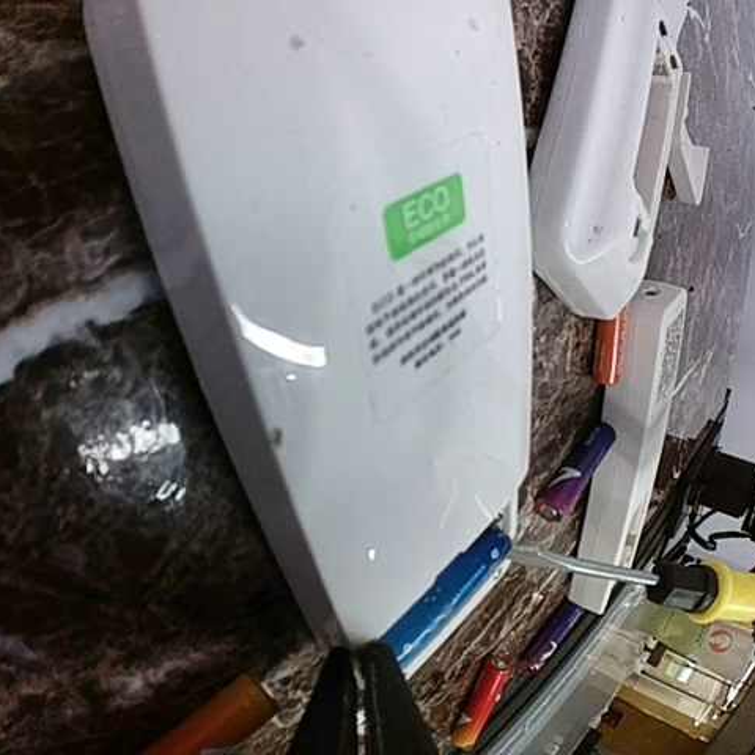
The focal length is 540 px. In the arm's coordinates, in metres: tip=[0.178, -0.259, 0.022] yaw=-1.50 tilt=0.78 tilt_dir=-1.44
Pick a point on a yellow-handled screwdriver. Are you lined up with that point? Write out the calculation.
Yellow-handled screwdriver: pixel (710, 590)
Spot straight below the gripper: (318, 633)
Offset right in the picture ≈ 0.084 m
Offset up in the picture ≈ -0.016 m, after correcting for the viewing angle (in raw pixels, the point is above the landing spot)
Picture right, in the arm's axes = (cos(yaw), sin(yaw)) = (cos(-1.50), sin(-1.50)) = (0.071, -0.997)
Picture up, in the arm's axes = (-sin(yaw), cos(yaw)) = (0.997, 0.071)
Move = offset right × picture right + offset up × picture up = 0.084 × (0.071, -0.997) + (-0.016) × (0.997, 0.071) = (-0.010, -0.085) m
Target = tip + move = (0.178, -0.259) + (-0.010, -0.085) = (0.168, -0.344) m
Length of the move = √((-0.010)² + (-0.085)²) = 0.086 m
Lined up (within 0.02 m)? 0.086 ≥ 0.02, so no
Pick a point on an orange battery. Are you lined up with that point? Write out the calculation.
Orange battery: pixel (607, 365)
Spot straight below the gripper: (318, 633)
Offset right in the picture ≈ 0.116 m
Offset up in the picture ≈ 0.028 m
Picture right, in the arm's axes = (cos(yaw), sin(yaw)) = (cos(-1.50), sin(-1.50)) = (0.071, -0.997)
Picture up, in the arm's axes = (-sin(yaw), cos(yaw)) = (0.997, 0.071)
Move = offset right × picture right + offset up × picture up = 0.116 × (0.071, -0.997) + 0.028 × (0.997, 0.071) = (0.036, -0.114) m
Target = tip + move = (0.178, -0.259) + (0.036, -0.114) = (0.214, -0.373) m
Length of the move = √(0.036² + (-0.114)²) = 0.120 m
Lined up (within 0.02 m)? 0.120 ≥ 0.02, so no
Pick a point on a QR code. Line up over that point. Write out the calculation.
QR code: pixel (673, 334)
Spot straight below the gripper: (318, 633)
Offset right in the picture ≈ 0.144 m
Offset up in the picture ≈ 0.036 m
Picture right, in the arm's axes = (cos(yaw), sin(yaw)) = (cos(-1.50), sin(-1.50)) = (0.071, -0.997)
Picture up, in the arm's axes = (-sin(yaw), cos(yaw)) = (0.997, 0.071)
Move = offset right × picture right + offset up × picture up = 0.144 × (0.071, -0.997) + 0.036 × (0.997, 0.071) = (0.046, -0.141) m
Target = tip + move = (0.178, -0.259) + (0.046, -0.141) = (0.224, -0.400) m
Length of the move = √(0.046² + (-0.141)²) = 0.148 m
Lined up already (within 0.02 m)? 0.148 ≥ 0.02, so no
